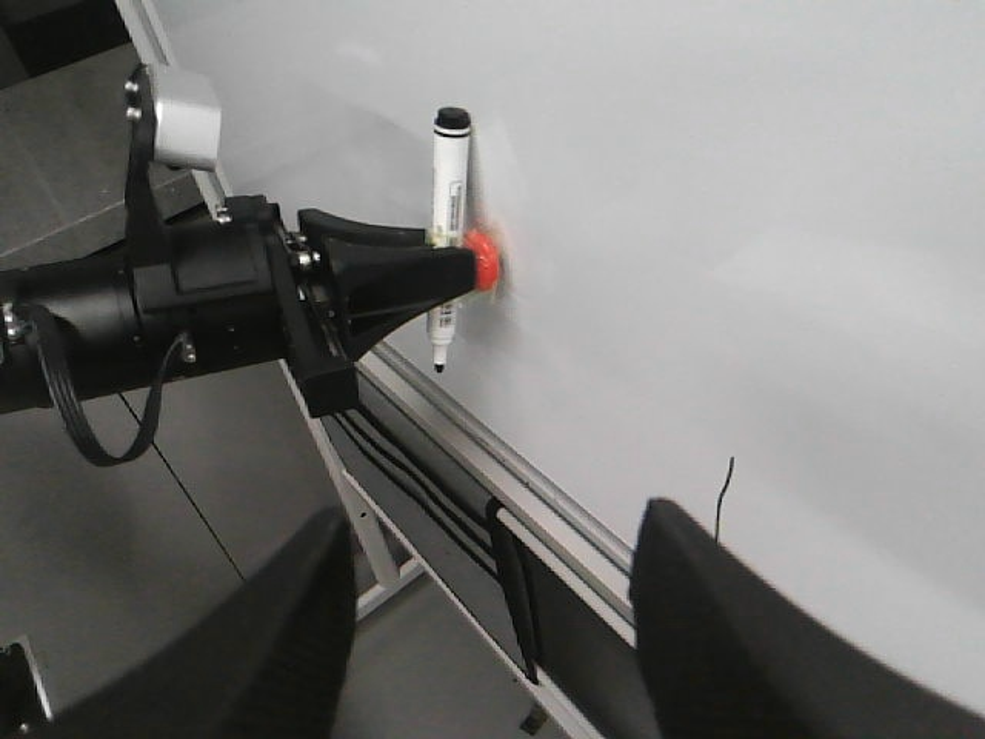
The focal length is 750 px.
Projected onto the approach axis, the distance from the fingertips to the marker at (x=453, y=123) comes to 23.3 centimetres.
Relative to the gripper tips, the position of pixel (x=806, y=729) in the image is lower.
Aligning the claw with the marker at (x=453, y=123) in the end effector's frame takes 1.6 centimetres to the left and 5.0 centimetres up.
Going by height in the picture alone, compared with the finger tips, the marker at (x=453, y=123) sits higher.
